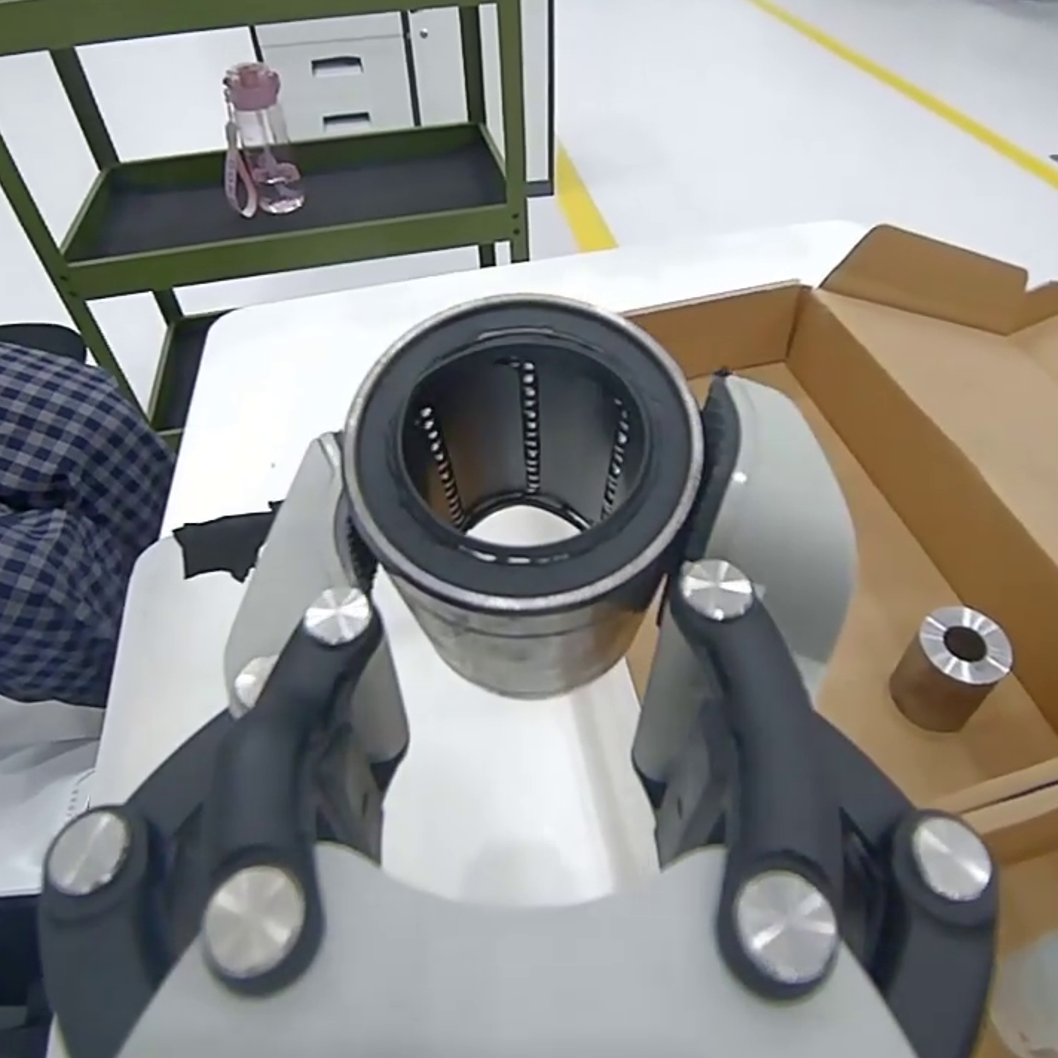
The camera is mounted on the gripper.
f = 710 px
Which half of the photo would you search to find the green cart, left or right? left
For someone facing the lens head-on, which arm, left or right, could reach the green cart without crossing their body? right
